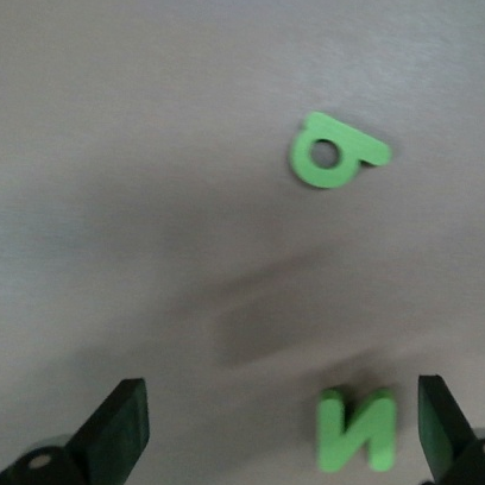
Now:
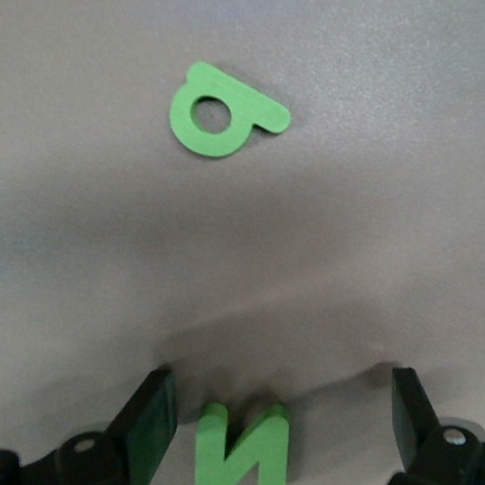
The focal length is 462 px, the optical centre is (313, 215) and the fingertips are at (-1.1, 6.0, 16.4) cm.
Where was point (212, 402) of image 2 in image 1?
[328, 388]
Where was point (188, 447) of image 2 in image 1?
[309, 426]
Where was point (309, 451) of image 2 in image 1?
[414, 422]
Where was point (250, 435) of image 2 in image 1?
[361, 416]
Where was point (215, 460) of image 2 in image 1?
[335, 435]
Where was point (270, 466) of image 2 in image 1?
[379, 440]
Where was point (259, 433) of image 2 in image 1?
[369, 414]
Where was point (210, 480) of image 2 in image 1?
[331, 452]
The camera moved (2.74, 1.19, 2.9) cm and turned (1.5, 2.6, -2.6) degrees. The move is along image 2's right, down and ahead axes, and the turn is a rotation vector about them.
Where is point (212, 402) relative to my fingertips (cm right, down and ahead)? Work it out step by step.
In image 1: (328, 388)
Lens distortion: small
Corrected for the turn = (328, 388) rotated by (-1.5, -2.6, 2.6) degrees = (299, 402)
Disparity in x = 299 - 212 = 87 px
Pixels from centre = 299 - 313 = -14 px
Depth = (focal length * move right - pixels from centre * move ahead) / disparity = (462 * 2.74 - (-14) * 2.9) / 87 = (1265.88 - (-40.6)) / 87 = 1306.48 / 87 = 15.0 cm
Right of the camera = (x - centre x) * depth / focal length = (212 - 313) * 15.0 / 462 = -3.3 cm
Down from the camera = (y - centre y) * depth / focal length = (402 - 215) * 15.0 / 462 = 6.1 cm
From the fingertips = (right, down, depth) - fingertips = (-3.3, 6.1, 15.0) - (-1.1, 6.0, 16.4) = (-2.2, 0.1, -1.4) cm
Is that point where the fingertips would close? maybe
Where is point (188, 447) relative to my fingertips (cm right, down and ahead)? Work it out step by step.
In image 1: (309, 426)
Lens distortion: small
Corrected for the turn = (309, 426) rotated by (-1.5, -2.6, 2.6) degrees = (278, 440)
Disparity in x = 278 - 188 = 90 px
Pixels from centre = 278 - 313 = -35 px
Depth = (focal length * move right - pixels from centre * move ahead) / disparity = (462 * 2.74 - (-35) * 2.9) / 90 = (1265.88 - (-101.5)) / 90 = 1367.38 / 90 = 15.2 cm
Right of the camera = (x - centre x) * depth / focal length = (188 - 313) * 15.2 / 462 = -4.1 cm
Down from the camera = (y - centre y) * depth / focal length = (447 - 215) * 15.2 / 462 = 7.6 cm
From the fingertips = (right, down, depth) - fingertips = (-4.1, 7.6, 15.2) - (-1.1, 6.0, 16.4) = (-3.0, 1.6, -1.2) cm
Is that point where the fingertips would close? maybe
